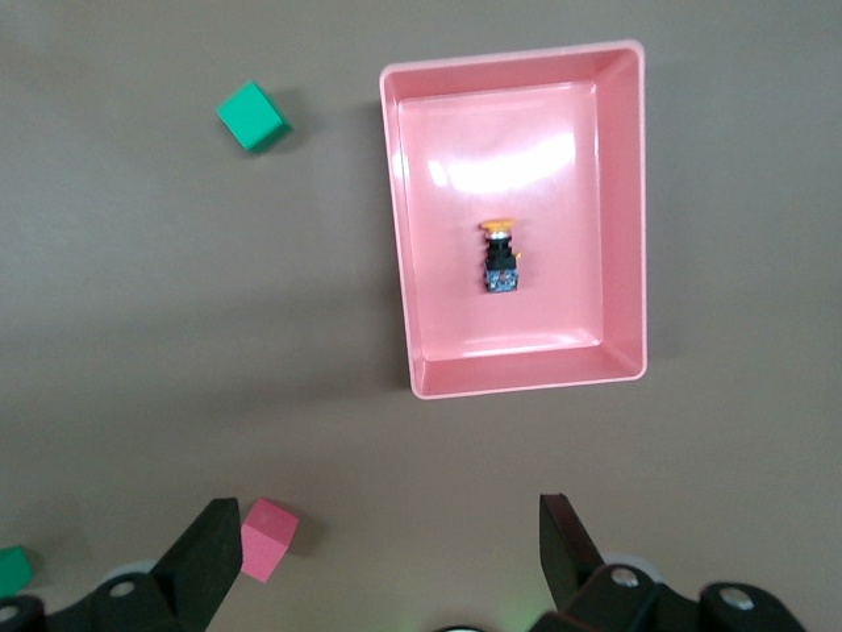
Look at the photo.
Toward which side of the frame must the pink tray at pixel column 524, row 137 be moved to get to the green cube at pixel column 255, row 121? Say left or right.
left

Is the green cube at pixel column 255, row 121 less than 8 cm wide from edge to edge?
yep

